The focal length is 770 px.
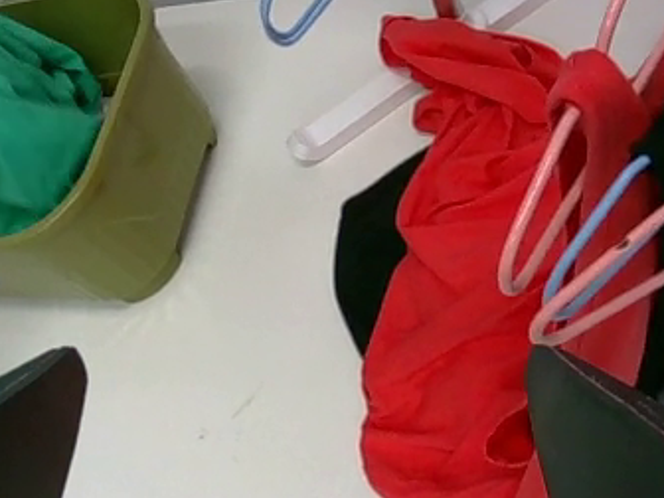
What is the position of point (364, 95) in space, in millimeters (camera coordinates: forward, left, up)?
(728, -30, 143)

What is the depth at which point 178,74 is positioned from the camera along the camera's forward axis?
71.6cm

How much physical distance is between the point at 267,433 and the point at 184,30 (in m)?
0.52

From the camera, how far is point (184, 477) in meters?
0.63

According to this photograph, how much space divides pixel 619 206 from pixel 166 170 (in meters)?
0.53

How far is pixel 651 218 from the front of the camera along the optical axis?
22.4 centimetres

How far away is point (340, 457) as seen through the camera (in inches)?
23.09

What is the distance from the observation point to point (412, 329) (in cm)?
58.8

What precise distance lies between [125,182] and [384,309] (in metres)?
0.24

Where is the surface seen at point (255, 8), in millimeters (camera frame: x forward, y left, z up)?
(883, 87, 272)

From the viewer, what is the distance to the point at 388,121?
73.0cm

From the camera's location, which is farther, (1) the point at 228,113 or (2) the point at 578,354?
(1) the point at 228,113

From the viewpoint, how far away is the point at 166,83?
693 mm

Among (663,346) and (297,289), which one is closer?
(663,346)

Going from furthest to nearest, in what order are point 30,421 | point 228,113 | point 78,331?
point 228,113
point 78,331
point 30,421

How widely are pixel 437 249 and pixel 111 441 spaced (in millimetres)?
333

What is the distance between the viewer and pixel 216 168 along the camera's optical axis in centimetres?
78.3

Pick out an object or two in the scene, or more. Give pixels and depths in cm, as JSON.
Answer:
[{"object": "black garment", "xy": [366, 255], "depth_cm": 66.2}]
